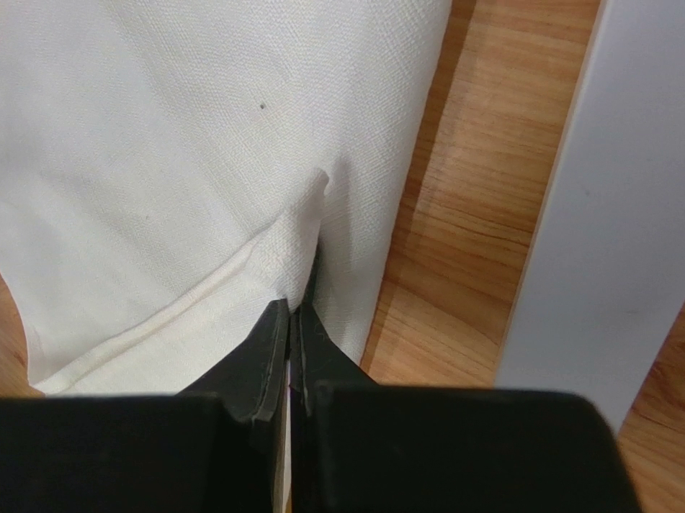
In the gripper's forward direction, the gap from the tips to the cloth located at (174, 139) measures 2.7 inches.
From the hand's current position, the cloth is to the left.
